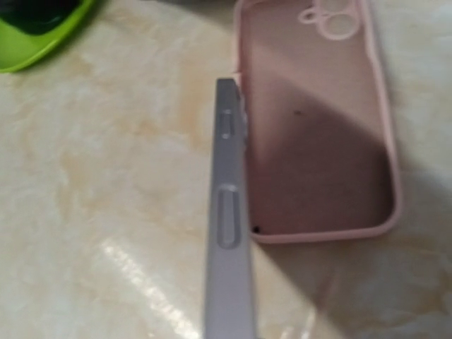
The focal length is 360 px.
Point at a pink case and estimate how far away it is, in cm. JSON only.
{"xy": [323, 176], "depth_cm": 17.2}
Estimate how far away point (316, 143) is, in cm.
17.8
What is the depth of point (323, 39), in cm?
19.4
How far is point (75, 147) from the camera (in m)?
0.23
